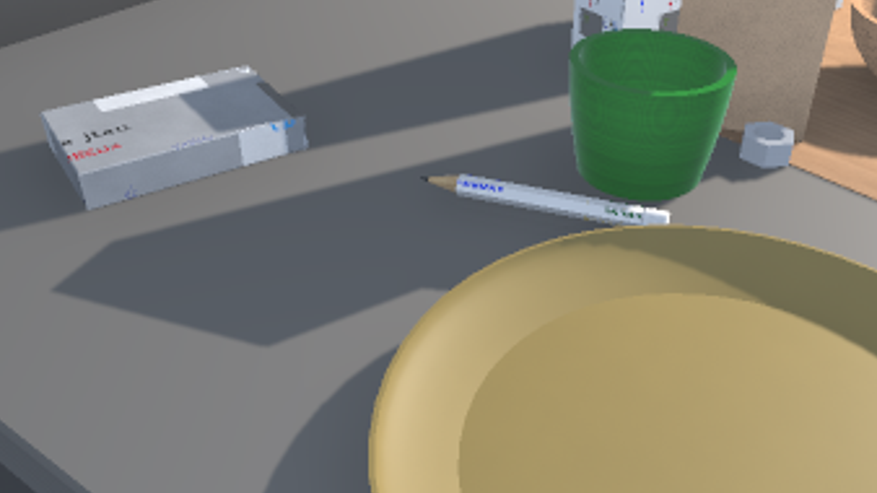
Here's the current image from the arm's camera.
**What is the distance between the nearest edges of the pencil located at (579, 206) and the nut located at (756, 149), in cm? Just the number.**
8.1

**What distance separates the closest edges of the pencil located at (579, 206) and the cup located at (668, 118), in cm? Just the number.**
1.6

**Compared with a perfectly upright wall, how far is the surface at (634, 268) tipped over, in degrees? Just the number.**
65

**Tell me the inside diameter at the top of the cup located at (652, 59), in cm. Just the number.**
7.2

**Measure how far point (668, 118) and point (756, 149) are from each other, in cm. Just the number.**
8.4

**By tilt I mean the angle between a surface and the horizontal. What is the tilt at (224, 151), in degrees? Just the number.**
89

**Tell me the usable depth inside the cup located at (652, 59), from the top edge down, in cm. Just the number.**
5.9

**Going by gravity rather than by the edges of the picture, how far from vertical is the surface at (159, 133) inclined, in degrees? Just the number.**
90

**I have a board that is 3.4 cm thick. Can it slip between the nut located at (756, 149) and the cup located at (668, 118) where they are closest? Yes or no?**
No.

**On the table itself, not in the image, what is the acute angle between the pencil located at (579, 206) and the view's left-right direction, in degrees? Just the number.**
20

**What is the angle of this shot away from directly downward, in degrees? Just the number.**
55

